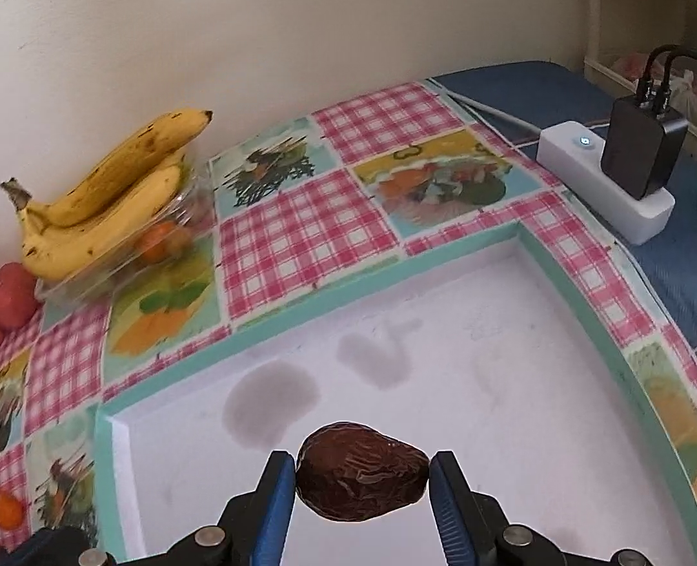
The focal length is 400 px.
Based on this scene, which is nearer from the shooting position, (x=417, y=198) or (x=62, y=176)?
(x=417, y=198)

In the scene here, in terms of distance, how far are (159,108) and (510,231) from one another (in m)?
0.37

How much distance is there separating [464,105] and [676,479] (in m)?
0.37

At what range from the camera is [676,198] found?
0.25 m

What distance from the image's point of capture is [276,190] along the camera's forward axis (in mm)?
351

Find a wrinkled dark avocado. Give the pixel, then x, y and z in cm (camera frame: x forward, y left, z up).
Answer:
(362, 482), at (10.1, -0.4, -5.5)

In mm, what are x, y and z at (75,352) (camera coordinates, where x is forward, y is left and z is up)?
(296, 249, -50)

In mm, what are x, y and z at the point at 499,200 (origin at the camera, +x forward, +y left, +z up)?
(264, -105, 62)

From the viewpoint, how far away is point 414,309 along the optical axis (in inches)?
9.10

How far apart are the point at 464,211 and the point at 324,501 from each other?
0.22 m

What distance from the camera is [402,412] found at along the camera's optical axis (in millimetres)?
197

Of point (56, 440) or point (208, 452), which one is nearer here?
point (208, 452)

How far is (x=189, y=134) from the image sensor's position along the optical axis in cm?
30.1

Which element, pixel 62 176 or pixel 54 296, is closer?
pixel 54 296

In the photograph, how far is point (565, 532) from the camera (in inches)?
5.47

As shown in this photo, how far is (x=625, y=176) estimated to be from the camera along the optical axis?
220 mm

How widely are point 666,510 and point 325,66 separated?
47.8cm

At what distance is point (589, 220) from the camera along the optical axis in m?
0.24
